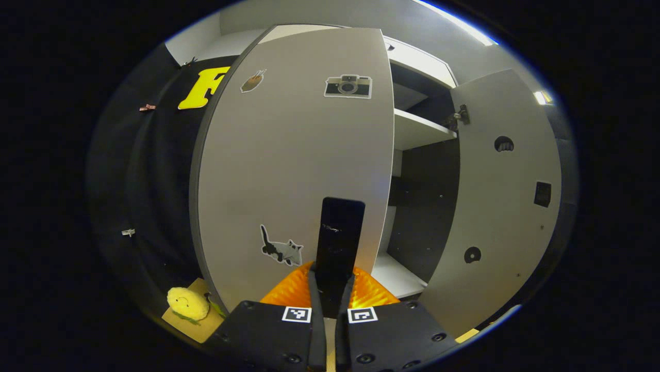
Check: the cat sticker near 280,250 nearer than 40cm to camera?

Yes.

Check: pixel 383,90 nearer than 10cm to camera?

No.

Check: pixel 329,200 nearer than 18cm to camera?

Yes.

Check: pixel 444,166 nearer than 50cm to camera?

Yes.

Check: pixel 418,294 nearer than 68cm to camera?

Yes.

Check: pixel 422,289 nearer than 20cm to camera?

No.

